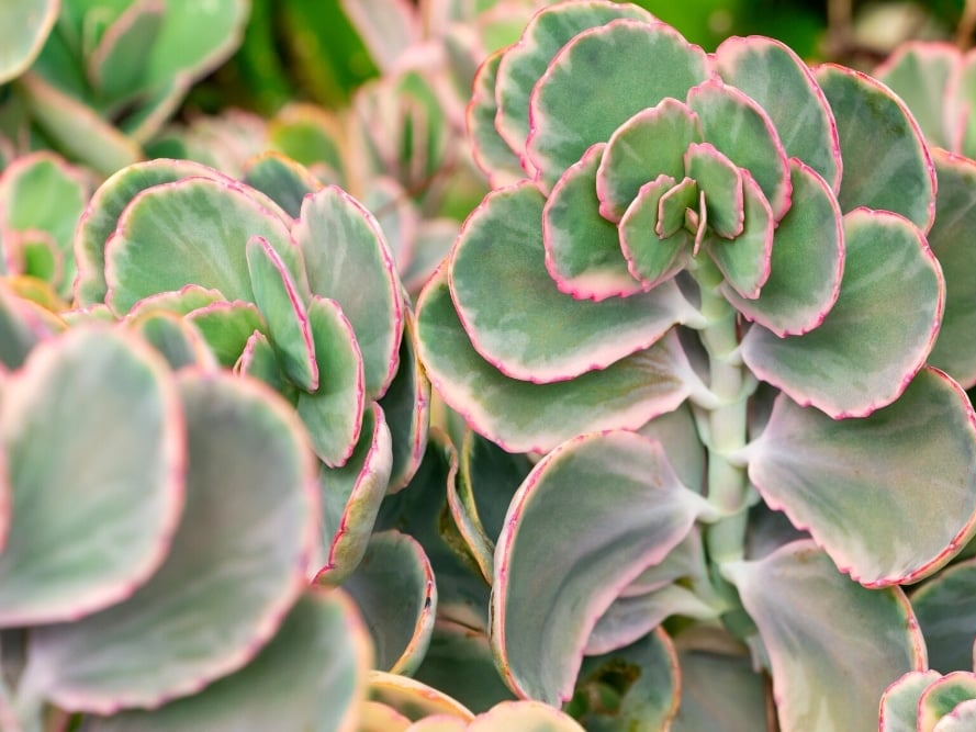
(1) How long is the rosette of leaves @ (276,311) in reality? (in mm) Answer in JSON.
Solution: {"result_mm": 87}
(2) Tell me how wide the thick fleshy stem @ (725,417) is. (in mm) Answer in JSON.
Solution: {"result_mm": 8}
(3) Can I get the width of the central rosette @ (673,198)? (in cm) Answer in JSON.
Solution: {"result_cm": 5.4}
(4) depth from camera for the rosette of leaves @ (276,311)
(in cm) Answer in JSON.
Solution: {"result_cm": 38.3}
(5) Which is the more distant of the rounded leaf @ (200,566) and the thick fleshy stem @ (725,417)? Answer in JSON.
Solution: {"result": "thick fleshy stem"}
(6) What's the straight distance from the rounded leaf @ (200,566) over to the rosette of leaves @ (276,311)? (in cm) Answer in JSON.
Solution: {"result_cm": 8.0}
